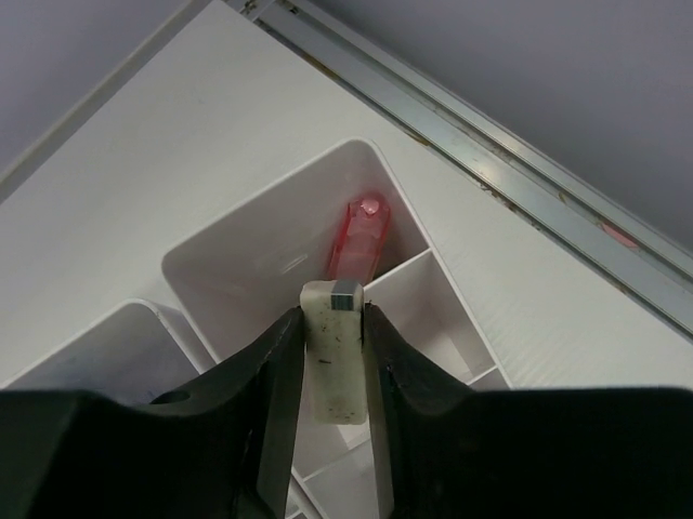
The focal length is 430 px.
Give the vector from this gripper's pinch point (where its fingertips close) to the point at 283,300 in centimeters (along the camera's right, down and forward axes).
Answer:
(-3.3, 0.3, 10.0)

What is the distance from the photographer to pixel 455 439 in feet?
0.134

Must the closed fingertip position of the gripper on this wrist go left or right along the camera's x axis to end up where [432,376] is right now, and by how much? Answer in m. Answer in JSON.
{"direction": "right", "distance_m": 0.022}

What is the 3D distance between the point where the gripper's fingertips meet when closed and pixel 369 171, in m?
0.061

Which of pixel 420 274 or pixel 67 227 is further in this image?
pixel 67 227

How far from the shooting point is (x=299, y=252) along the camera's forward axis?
0.207 metres

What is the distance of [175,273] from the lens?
16.4cm

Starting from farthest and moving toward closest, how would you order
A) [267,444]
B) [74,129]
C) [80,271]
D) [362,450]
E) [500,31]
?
[74,129]
[80,271]
[500,31]
[362,450]
[267,444]

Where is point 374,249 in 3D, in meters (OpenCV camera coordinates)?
(0.013, -0.007, 0.213)

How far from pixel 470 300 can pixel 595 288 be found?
7.4 cm

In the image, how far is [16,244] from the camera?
0.339 metres

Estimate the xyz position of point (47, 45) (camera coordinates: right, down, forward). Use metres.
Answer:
(-0.242, -0.174, 0.340)

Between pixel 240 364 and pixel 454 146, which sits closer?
pixel 240 364

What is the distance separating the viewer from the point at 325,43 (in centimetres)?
35.8

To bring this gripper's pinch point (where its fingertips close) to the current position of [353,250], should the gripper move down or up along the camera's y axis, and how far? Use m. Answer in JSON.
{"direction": "up", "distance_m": 0.025}

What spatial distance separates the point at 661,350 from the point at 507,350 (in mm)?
85

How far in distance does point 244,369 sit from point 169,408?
1.03 inches

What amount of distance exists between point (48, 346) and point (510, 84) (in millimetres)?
379

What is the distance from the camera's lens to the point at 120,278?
1.034 ft

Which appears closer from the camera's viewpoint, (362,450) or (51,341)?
(362,450)

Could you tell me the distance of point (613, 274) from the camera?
26.8 cm

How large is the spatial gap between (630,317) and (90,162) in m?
0.408

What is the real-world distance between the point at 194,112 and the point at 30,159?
0.519 ft

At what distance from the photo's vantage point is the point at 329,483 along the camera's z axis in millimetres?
178

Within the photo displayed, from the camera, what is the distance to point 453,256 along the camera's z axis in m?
0.278

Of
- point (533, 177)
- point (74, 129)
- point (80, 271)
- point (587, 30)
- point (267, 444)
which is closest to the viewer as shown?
point (267, 444)

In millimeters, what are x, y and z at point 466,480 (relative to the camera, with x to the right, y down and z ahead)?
(11, 20, 39)
